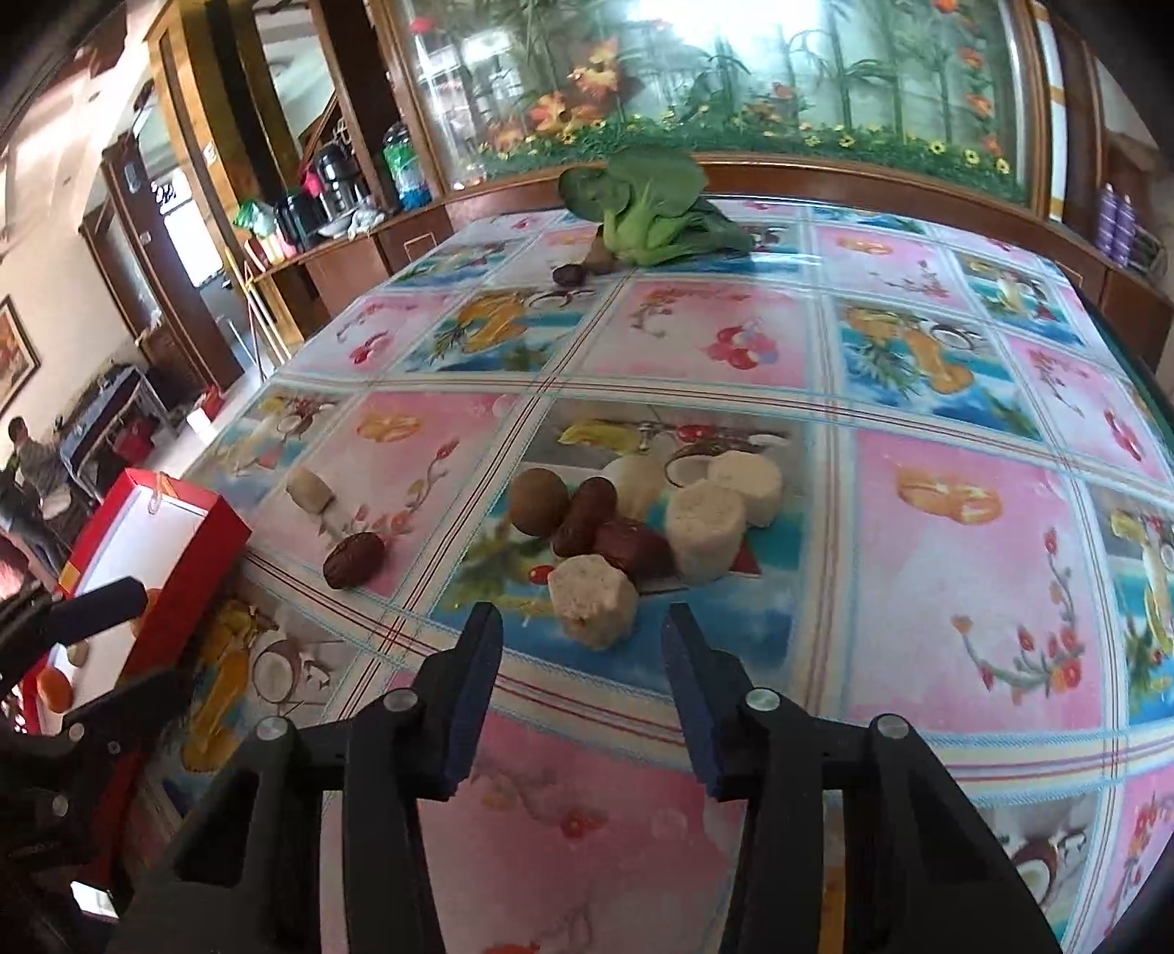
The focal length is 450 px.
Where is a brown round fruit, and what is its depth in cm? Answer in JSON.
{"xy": [536, 498], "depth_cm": 15.6}
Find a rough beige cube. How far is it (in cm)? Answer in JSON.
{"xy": [593, 597], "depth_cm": 12.5}
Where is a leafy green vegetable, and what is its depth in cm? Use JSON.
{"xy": [650, 207], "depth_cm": 28.1}
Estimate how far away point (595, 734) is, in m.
0.114
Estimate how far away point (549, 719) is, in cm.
11.9
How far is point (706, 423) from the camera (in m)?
0.185
